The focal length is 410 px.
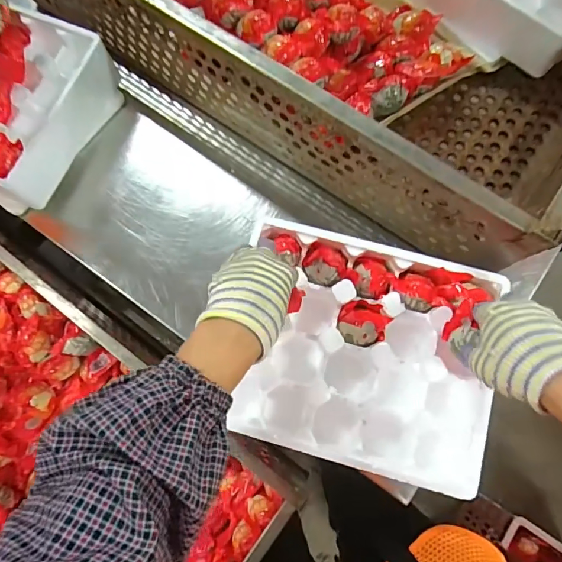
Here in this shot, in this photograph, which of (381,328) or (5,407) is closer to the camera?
(381,328)

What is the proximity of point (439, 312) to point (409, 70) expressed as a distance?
0.334 m

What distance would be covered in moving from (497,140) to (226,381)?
1.695 feet

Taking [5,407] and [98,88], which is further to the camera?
[5,407]

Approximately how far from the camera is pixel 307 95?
1.390 feet

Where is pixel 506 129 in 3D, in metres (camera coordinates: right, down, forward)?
(0.319, -0.215, 0.583)

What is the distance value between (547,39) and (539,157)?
0.476ft

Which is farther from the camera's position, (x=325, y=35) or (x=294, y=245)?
(x=325, y=35)

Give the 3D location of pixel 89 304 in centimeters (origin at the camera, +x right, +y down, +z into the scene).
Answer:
(-33.8, 4.2, 72.5)

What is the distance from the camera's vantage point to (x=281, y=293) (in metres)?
0.364

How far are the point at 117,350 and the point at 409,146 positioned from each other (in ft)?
1.616

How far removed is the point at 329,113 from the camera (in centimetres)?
42.0

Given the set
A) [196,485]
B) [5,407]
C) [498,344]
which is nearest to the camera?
[196,485]

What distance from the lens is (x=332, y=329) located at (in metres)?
0.459

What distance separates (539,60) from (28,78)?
2.225 ft

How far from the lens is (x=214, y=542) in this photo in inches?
25.00

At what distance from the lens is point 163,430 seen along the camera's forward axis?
27.5 centimetres

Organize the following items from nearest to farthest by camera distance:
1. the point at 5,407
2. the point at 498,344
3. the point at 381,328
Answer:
the point at 498,344 < the point at 381,328 < the point at 5,407

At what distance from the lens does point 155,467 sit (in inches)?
9.97

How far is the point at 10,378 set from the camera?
64.2 cm

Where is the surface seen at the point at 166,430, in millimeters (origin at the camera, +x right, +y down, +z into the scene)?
(-77, 100, 276)

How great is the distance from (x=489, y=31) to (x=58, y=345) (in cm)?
79.3

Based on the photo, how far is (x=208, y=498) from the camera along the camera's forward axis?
0.876 feet
